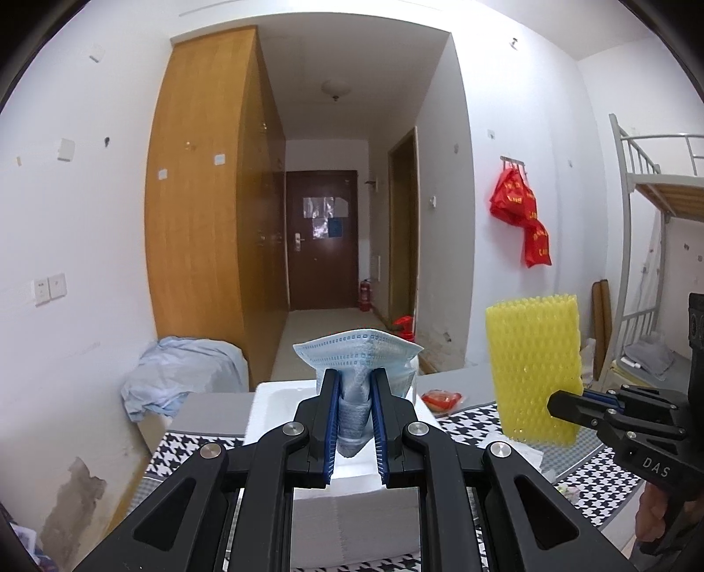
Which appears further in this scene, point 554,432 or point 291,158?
point 291,158

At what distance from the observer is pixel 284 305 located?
11.180ft

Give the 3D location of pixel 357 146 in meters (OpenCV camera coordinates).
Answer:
(0.055, -2.362, 3.529)

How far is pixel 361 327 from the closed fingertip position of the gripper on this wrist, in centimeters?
311.1

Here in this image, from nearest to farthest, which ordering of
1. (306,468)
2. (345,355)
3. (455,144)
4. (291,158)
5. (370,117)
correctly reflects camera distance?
(306,468) → (345,355) → (455,144) → (370,117) → (291,158)

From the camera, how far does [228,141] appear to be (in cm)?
112.3

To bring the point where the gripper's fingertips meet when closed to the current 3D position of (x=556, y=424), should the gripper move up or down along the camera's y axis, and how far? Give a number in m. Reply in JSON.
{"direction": "down", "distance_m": 0.049}

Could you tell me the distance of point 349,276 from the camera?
398.6 centimetres

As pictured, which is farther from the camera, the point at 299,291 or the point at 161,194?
the point at 299,291

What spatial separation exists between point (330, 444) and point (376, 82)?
273.4 centimetres

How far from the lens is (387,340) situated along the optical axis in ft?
0.370

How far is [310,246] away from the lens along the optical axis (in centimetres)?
379.1

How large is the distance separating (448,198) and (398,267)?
1.338 metres

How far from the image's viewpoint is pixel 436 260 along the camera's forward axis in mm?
1853

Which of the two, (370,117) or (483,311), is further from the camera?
(370,117)

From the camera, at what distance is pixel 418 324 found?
2.270 meters

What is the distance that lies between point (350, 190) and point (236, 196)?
2.748 m

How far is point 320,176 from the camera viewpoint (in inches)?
140.45

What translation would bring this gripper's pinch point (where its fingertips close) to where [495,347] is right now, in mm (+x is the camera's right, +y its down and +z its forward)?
(96, -7, 33)

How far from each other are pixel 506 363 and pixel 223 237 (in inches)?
55.10

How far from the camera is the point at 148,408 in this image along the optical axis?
0.859 m

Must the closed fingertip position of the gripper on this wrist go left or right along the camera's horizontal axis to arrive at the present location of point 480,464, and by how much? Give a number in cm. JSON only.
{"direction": "right", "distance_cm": 3.8}

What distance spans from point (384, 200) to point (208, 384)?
8.758 feet

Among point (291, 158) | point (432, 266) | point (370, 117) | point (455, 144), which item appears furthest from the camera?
point (291, 158)

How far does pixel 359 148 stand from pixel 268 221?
217.4cm

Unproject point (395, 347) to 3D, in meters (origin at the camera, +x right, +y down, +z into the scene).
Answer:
(0.018, 0.019, 0.119)

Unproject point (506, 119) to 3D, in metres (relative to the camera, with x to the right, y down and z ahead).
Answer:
(0.946, -1.159, 1.192)
